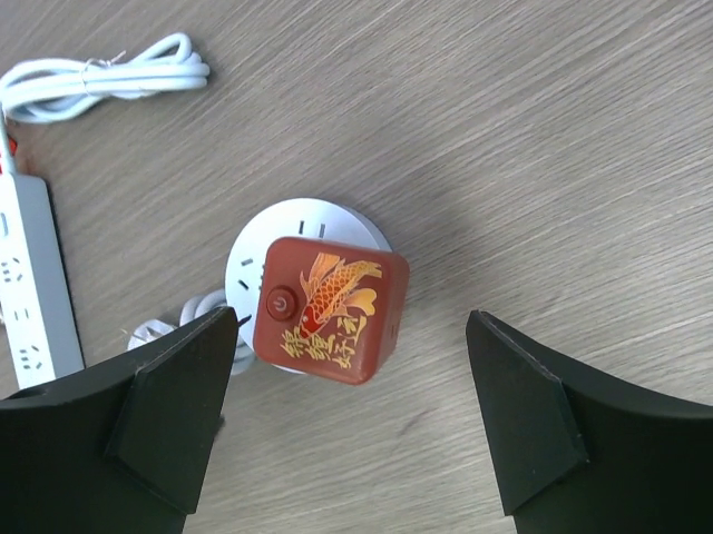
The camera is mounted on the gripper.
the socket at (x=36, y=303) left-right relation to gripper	left
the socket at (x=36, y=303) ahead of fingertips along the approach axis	10.6 cm
